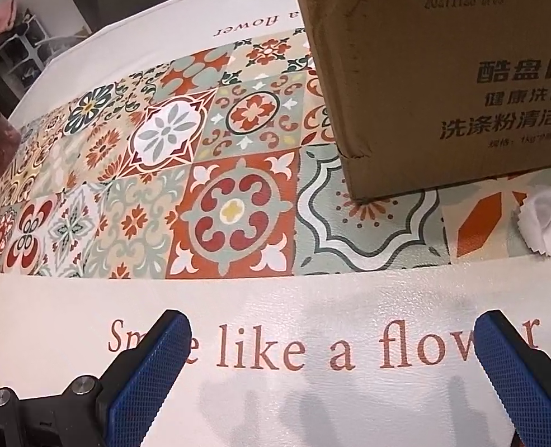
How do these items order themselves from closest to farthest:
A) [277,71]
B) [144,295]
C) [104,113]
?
1. [144,295]
2. [277,71]
3. [104,113]

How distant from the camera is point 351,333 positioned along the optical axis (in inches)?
6.90

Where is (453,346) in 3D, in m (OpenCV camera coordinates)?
(0.090, 0.065, 0.153)

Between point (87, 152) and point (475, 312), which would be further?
point (87, 152)

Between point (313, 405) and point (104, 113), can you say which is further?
point (104, 113)

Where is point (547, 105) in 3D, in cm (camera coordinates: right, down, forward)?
(13.7, -6.2, 12.7)

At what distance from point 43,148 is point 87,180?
19.2cm

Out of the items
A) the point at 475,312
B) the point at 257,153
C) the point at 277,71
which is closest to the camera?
the point at 475,312

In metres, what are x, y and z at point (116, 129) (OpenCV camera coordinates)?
(-0.188, -0.105, 0.359)

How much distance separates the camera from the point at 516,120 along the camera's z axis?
14.0 centimetres

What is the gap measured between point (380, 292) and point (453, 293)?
4.1cm

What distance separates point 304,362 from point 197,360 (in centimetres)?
6.7

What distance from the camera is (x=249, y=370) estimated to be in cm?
18.3

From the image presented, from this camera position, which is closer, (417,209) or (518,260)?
(518,260)

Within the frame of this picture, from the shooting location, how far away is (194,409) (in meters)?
0.180

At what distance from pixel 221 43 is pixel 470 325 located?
1.322 feet

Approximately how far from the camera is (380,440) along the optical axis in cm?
14.2

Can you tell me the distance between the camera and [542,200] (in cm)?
14.9

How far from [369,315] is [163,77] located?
366 mm

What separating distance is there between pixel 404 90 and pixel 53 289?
0.320 meters

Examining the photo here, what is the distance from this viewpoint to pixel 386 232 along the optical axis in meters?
0.197

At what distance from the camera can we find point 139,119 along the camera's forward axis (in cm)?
35.1

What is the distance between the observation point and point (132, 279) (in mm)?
242
